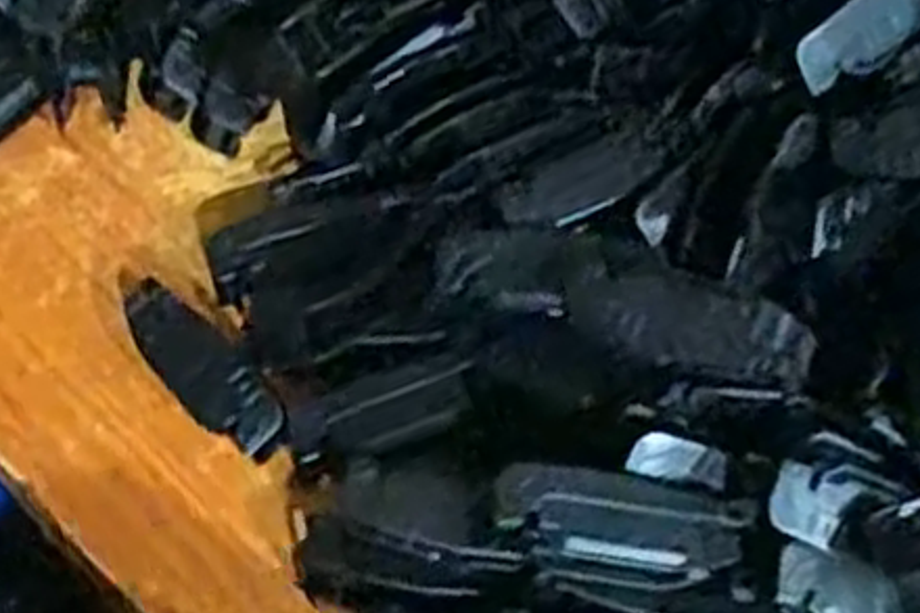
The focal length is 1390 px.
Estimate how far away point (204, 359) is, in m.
0.317
